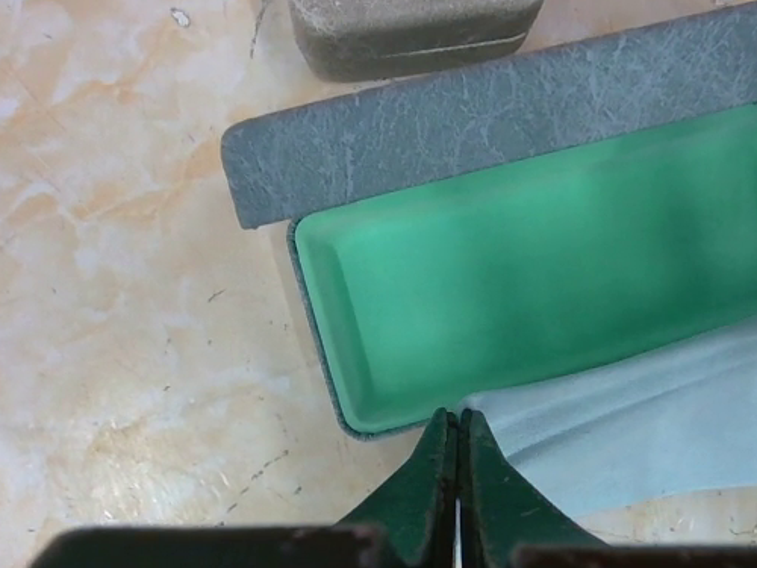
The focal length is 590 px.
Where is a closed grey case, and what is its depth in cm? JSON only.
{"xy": [412, 17], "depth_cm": 14.4}
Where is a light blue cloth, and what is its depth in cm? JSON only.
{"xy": [677, 426], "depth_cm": 17.1}
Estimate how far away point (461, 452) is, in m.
0.12
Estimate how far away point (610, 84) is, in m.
0.10
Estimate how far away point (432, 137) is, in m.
0.10
